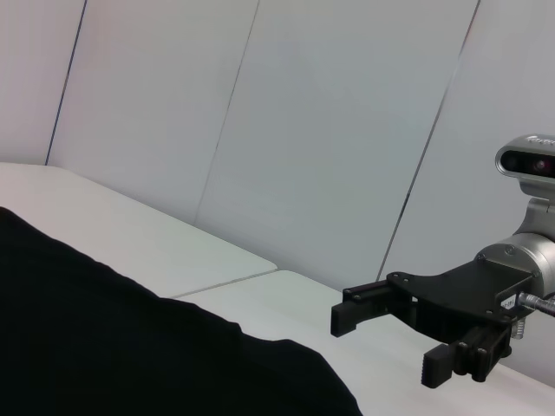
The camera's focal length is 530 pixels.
Any idea how far the surface at [262, 298] is from the surface at [99, 364]? 338 millimeters
Any idea how far the surface at [185, 63] is from the surface at [488, 50]? 554 millimeters
Any idea how far the surface at [140, 210] is from the surface at [478, 47]? 662 millimeters
The surface at [324, 194] is further than the surface at [262, 298] by how much? 187 millimeters
How far away from the viewer does the surface at [185, 63] sit? 1048 millimeters
The surface at [140, 210] and the surface at [478, 47]: which one is nearer to the camera? The surface at [478, 47]
